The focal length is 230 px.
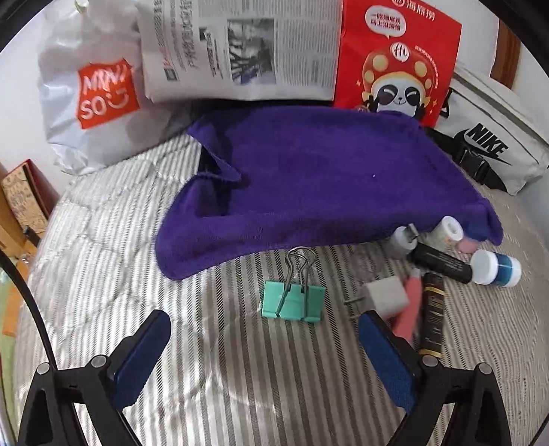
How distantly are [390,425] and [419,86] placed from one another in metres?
0.451

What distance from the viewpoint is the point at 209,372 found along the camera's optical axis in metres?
0.123

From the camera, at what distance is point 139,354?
0.220 ft

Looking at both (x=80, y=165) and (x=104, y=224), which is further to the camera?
(x=80, y=165)

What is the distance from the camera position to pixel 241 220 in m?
0.158

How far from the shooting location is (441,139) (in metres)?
0.341

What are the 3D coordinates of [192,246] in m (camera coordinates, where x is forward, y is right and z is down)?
(0.156, -0.059, 0.016)

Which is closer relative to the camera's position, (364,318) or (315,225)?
(364,318)

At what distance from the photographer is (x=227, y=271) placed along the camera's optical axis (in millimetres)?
173

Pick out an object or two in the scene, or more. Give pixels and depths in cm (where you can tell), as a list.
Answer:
- black-gold tube (431, 313): 14.2 cm
- blue-white bottle (497, 268)
- Miniso bag (88, 88)
- purple towel (325, 182): 23.9 cm
- green binder clip (293, 300): 14.9 cm
- pink tube (409, 309): 14.2 cm

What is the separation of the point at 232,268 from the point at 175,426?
128 mm

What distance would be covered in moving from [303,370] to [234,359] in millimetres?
46

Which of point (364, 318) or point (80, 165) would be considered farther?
point (80, 165)

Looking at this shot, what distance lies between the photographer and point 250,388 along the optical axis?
0.118m

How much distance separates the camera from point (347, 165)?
0.263 m

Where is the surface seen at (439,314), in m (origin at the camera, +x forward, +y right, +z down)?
(0.141, 0.135, 0.069)

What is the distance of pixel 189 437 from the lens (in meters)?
0.090

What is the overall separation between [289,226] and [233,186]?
0.088m
